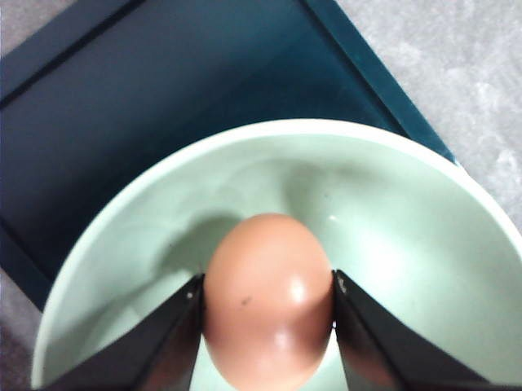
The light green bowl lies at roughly 12.7 centimeters from the camera.
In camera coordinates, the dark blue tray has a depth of 14.4 centimeters.
